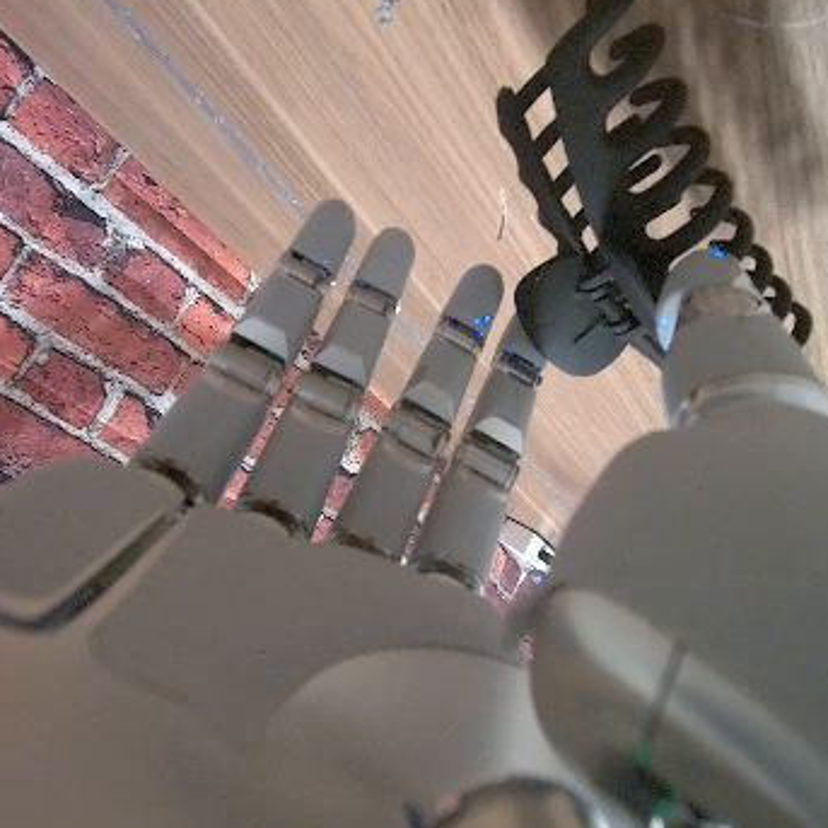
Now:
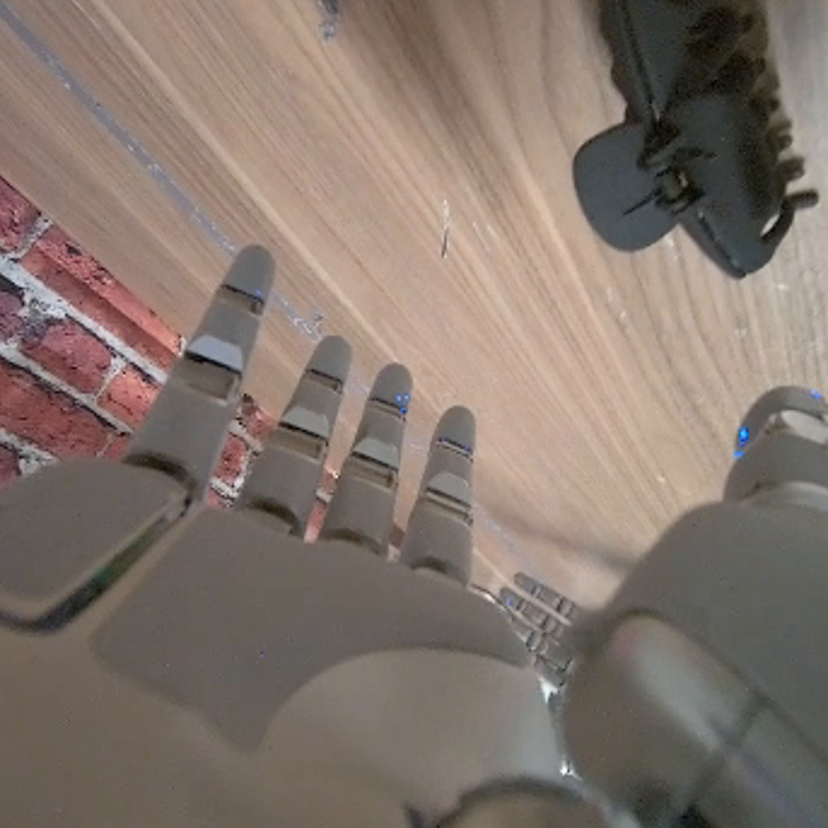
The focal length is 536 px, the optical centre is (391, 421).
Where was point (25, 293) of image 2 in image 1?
[107, 223]
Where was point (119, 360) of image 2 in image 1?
[193, 291]
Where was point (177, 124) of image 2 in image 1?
[240, 84]
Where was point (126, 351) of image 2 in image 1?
[199, 282]
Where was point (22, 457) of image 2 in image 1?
[108, 380]
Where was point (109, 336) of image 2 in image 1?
[184, 267]
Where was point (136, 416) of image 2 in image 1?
[208, 346]
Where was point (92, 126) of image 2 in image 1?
[162, 76]
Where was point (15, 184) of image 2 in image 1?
[95, 116]
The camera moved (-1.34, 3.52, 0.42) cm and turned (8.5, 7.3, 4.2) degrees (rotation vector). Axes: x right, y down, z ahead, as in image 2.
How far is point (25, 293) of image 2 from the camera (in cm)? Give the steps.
Same point in image 1: (107, 223)
Lens distortion: small, but non-square pixels can throw off triangulation
Depth ≈ 56.2 cm
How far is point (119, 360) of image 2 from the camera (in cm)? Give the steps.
Same point in image 1: (193, 291)
Lens distortion: small, but non-square pixels can throw off triangulation
Depth ≈ 61.5 cm
